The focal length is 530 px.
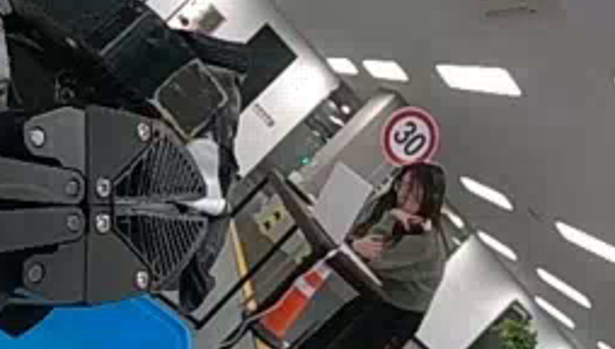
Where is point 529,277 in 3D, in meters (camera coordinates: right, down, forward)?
(3.004, 1.394, 6.764)

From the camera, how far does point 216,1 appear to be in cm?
711.1

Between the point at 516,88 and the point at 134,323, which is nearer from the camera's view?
the point at 134,323

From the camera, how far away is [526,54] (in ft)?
11.488

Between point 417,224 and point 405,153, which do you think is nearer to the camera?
point 417,224

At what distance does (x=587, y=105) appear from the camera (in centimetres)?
333.7

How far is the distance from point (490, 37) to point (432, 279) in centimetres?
242.5

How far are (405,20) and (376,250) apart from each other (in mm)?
3157

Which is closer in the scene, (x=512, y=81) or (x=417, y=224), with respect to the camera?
(x=417, y=224)

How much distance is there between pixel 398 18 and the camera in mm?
4705

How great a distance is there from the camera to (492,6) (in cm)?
338.1

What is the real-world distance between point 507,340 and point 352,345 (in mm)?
5590

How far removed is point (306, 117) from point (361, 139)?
3.858ft

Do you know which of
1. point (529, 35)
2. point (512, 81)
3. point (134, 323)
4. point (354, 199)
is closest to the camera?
point (134, 323)

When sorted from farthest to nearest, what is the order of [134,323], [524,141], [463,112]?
[463,112], [524,141], [134,323]

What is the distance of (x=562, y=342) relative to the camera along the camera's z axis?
6596 millimetres

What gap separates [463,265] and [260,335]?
14.287ft

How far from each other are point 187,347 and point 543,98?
3671 millimetres

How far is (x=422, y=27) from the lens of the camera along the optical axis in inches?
175.83

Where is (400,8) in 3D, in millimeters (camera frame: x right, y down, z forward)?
(811, -1423, 4520)

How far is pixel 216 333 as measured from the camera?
3316mm

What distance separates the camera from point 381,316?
188.3 centimetres

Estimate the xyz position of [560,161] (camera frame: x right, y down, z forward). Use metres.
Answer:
(2.098, -0.114, 4.147)
